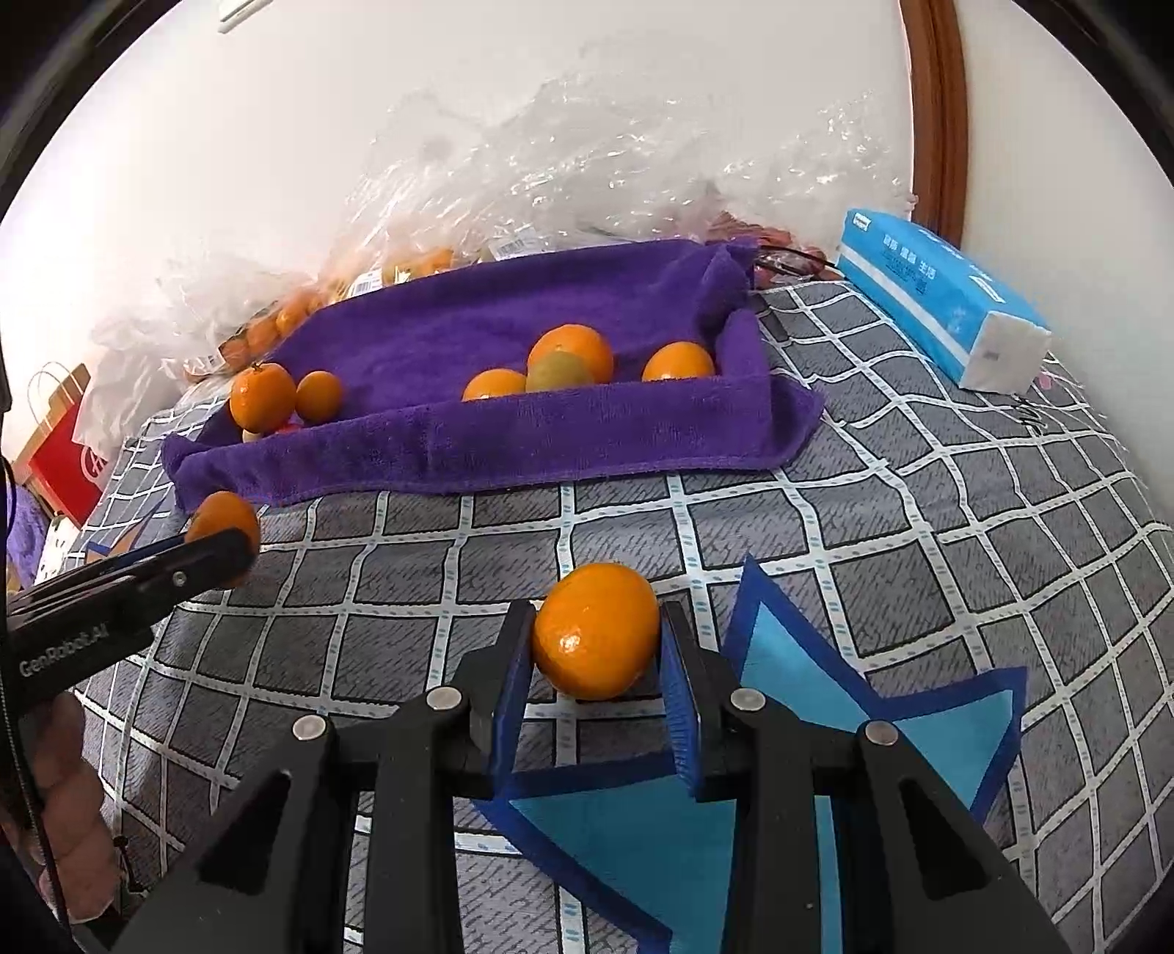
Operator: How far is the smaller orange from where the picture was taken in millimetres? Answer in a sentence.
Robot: It's 103 mm away.
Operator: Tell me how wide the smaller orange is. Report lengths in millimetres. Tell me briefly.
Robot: Just about 31 mm.
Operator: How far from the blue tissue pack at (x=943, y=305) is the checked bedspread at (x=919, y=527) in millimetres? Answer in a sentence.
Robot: The distance is about 156 mm.
